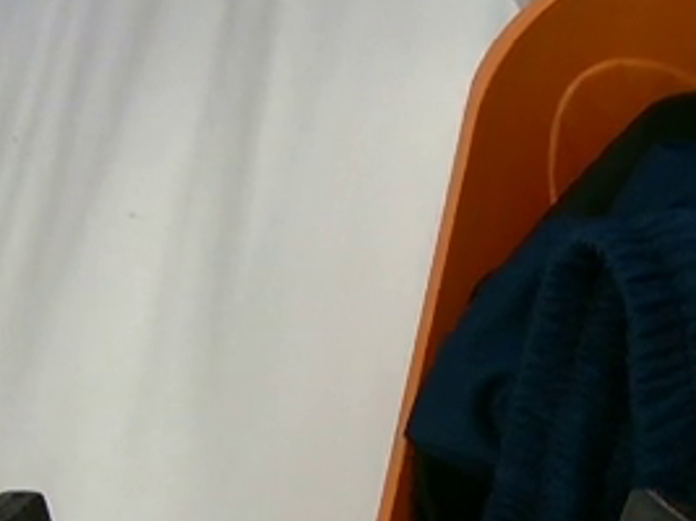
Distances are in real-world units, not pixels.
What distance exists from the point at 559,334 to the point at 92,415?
42.0 cm

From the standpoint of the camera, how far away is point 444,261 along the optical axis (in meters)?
0.35

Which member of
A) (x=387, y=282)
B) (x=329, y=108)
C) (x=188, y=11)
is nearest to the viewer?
(x=387, y=282)

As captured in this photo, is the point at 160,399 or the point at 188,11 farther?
the point at 188,11

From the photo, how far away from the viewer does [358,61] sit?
0.65 meters

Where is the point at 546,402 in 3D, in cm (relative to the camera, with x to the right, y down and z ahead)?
(5.4, 3.9, 27.6)

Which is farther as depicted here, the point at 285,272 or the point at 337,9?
the point at 337,9

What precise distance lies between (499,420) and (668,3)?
0.18m

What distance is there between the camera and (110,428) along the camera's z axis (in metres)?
0.61

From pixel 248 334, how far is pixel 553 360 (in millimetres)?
342

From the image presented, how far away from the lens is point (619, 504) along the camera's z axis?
264 mm

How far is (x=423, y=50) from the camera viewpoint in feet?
2.08

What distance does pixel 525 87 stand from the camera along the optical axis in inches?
15.33

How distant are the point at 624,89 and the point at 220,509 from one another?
0.988ft

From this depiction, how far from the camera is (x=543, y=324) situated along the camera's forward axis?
26.9 cm

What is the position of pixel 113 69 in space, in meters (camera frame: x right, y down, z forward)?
(-0.173, -0.139, 0.773)

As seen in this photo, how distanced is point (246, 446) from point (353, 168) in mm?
177

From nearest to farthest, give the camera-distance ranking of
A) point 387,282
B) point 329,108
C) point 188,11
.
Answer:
1. point 387,282
2. point 329,108
3. point 188,11

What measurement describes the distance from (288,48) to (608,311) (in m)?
0.46

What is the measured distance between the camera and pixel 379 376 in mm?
539

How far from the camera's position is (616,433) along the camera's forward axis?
266mm

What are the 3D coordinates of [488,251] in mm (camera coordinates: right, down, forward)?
(51, -3, 372)

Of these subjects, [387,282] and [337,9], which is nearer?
[387,282]
